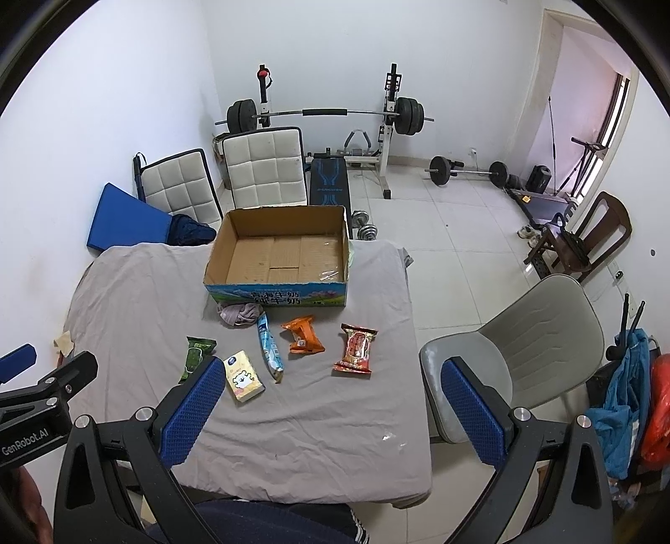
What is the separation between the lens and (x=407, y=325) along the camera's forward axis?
1.944 ft

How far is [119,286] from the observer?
2.047 feet

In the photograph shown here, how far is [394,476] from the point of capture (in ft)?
1.294

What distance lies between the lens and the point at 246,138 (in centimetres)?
102.0

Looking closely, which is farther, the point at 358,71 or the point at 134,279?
the point at 358,71

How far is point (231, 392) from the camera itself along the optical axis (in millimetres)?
488

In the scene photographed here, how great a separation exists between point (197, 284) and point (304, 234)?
34.1 cm

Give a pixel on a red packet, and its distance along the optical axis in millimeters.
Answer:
(356, 347), 534 millimeters

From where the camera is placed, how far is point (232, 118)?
146.1 cm

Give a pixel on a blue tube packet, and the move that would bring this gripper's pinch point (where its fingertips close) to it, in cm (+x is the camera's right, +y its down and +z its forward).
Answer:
(269, 346), offset (-14.1, 10.0, 41.1)

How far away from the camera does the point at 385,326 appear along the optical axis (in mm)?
591

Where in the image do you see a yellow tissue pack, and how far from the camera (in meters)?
[243,375], 0.476 meters

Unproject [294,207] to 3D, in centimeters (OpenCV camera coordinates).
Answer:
(-10.4, -20.2, 66.0)

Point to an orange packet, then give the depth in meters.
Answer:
(302, 335), 0.548 meters

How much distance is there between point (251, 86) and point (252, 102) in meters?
0.277

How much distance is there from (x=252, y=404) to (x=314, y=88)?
2185 mm

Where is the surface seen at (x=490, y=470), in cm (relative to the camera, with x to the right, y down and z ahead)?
(80.5, 95.4, 87.6)

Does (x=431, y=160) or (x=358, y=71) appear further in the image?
(x=431, y=160)

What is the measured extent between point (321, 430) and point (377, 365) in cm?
18.5

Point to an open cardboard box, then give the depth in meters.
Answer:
(281, 255), 0.698 meters

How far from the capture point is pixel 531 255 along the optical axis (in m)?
1.602

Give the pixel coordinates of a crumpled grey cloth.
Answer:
(240, 313)
